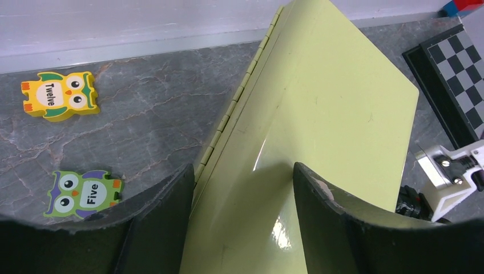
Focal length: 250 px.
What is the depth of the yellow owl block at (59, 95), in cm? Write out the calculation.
Real span ≈ 5.5 cm
Opposite edges: (57, 73), (63, 120)
Apparent span = sqrt((63 - 57)^2 + (120 - 73)^2) = 47 px
Distance = focal length * real span / apparent span = 250 * 5.5 / 47 = 29.3 cm
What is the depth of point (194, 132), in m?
0.335
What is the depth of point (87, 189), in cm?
26.7
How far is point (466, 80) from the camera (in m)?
0.486
